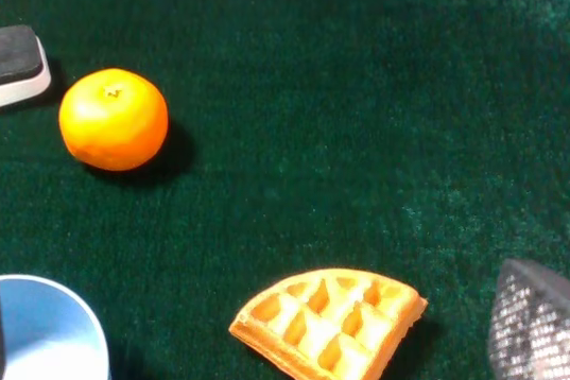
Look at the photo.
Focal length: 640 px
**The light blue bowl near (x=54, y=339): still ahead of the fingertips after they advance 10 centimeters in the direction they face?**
Yes

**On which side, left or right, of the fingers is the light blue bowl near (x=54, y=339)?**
Left

